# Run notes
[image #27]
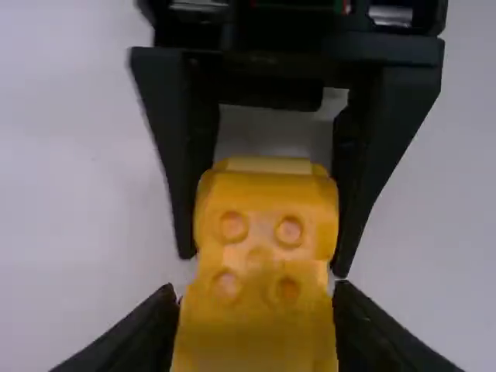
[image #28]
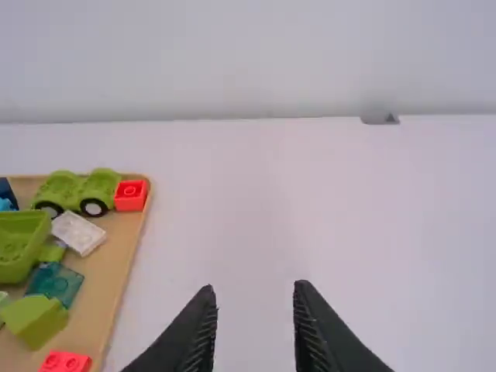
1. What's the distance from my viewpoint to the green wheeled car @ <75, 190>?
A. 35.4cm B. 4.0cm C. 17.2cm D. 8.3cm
A
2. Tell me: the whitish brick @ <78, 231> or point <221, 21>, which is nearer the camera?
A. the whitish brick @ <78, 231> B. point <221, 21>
A
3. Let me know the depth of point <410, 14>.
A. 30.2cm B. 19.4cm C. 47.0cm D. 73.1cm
C
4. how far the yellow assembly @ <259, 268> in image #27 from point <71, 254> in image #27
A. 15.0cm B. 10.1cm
B
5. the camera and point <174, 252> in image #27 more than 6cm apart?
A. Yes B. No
A
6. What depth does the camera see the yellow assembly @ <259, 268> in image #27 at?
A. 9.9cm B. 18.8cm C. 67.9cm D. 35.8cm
A
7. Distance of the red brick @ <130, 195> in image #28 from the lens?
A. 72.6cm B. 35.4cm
B
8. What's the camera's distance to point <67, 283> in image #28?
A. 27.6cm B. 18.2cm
A
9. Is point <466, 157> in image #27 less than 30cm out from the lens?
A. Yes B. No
A
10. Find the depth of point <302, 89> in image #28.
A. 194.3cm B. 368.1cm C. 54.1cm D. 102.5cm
C
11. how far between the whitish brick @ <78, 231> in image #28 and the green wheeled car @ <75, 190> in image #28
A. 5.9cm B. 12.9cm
A
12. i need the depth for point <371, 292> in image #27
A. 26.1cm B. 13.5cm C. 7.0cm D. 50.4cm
B
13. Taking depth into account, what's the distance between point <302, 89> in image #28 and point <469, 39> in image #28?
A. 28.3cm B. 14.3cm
A
